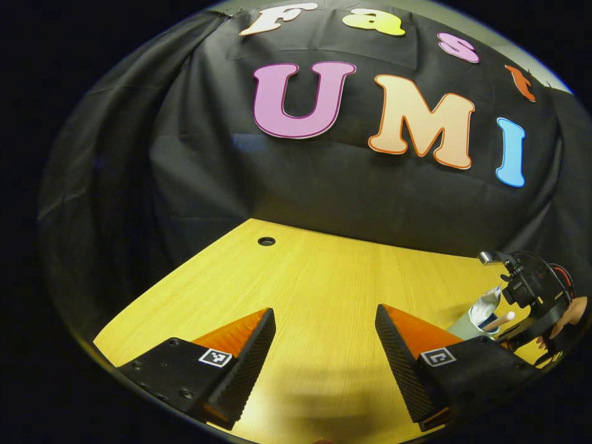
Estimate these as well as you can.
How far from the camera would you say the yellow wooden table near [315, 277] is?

453 millimetres

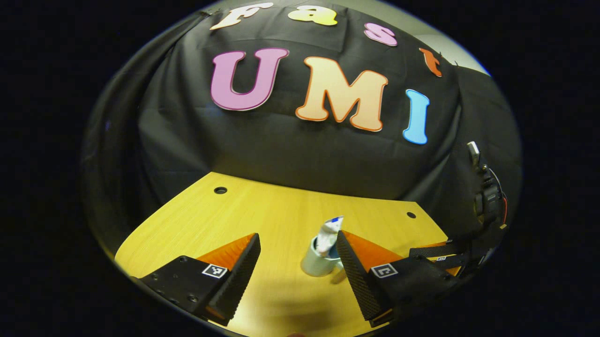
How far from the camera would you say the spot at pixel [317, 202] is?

598 millimetres

